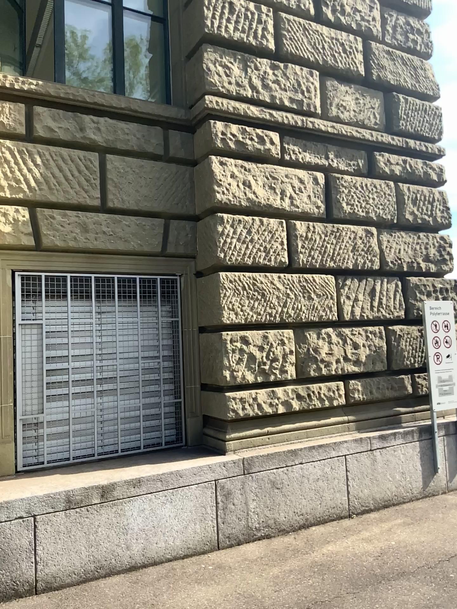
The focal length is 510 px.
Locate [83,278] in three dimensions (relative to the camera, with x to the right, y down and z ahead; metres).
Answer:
(-1.20, -0.16, 4.22)

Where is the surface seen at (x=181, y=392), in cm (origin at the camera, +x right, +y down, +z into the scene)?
(-42, 84, 453)

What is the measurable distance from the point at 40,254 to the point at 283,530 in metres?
2.97

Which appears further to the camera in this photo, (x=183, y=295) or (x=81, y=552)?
(x=183, y=295)

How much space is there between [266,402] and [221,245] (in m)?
1.40

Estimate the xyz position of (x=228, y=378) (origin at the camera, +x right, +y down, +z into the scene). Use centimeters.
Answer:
(1, 67, 423)

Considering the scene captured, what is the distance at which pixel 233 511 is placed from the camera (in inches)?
155

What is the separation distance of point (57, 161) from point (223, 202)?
1.38 meters

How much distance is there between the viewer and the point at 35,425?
13.0 feet

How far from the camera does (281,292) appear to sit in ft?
15.0

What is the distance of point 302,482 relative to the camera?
4262 mm

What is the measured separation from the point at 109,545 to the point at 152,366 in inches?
58.7

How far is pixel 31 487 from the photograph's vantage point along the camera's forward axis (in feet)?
11.1

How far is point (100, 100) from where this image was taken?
4234mm

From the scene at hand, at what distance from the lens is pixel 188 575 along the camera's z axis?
3432 millimetres

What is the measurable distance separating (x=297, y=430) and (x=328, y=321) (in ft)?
3.46

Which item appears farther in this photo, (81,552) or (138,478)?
(138,478)

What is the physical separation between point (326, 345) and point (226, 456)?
1424mm

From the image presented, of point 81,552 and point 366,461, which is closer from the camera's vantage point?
point 81,552

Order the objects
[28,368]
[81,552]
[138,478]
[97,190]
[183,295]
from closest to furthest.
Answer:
[81,552] → [138,478] → [28,368] → [97,190] → [183,295]

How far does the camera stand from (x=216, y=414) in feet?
14.2

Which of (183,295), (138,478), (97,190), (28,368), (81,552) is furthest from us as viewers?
(183,295)

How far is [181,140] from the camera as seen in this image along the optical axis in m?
4.60
